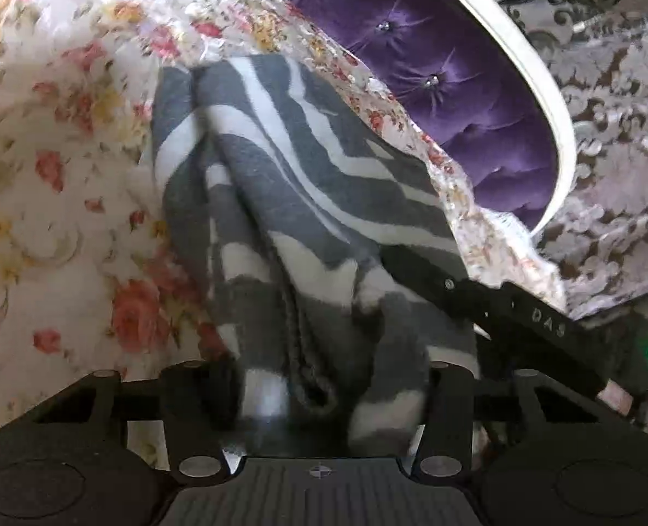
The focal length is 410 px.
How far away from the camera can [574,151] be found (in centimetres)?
56.2

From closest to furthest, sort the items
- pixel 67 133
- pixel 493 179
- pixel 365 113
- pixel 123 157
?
pixel 67 133 → pixel 123 157 → pixel 365 113 → pixel 493 179

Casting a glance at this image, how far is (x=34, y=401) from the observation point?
0.287 feet

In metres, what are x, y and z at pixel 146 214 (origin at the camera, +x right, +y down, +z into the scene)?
(-0.067, -0.018, 0.143)

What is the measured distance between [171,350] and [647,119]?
739 millimetres

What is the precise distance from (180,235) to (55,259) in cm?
4.8

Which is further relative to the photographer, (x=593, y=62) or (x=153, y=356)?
(x=593, y=62)

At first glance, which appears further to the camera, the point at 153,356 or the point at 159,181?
the point at 159,181

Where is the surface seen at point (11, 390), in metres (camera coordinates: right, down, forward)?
(-0.085, 0.035, 0.083)

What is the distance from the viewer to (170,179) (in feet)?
0.483

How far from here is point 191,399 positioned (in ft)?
0.271

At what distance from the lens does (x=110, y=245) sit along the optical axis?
0.126 m

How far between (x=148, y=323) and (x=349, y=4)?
412 millimetres

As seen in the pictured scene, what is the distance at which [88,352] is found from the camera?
0.352 ft

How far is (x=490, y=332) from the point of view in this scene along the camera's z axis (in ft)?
0.580

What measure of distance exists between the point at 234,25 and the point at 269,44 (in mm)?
35

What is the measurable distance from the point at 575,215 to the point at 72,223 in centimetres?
78.8

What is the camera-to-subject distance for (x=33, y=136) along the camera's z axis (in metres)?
0.108

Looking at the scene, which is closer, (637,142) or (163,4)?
(163,4)

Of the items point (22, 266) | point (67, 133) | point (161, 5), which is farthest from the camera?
point (161, 5)

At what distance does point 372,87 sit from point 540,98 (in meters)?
0.275

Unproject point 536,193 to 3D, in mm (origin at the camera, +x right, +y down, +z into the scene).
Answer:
(347, -111, 595)

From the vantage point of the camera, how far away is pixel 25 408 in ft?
0.278
